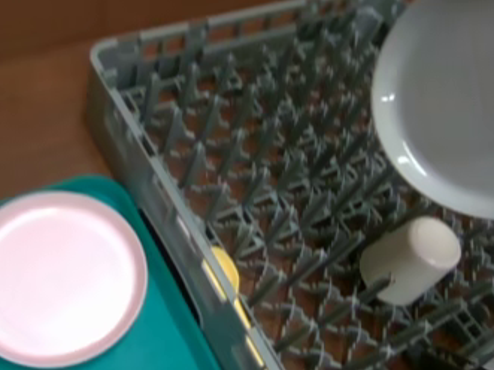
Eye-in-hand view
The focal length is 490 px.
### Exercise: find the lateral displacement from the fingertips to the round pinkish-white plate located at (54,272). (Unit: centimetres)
Left: 13.4 centimetres

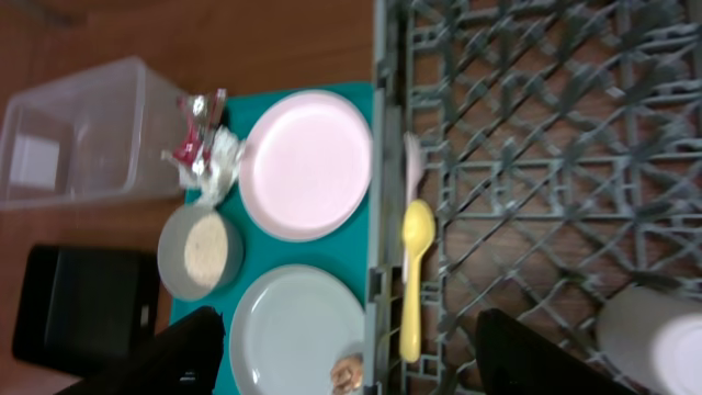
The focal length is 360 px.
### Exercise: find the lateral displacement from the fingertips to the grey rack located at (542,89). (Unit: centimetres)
Right: 19.2 centimetres

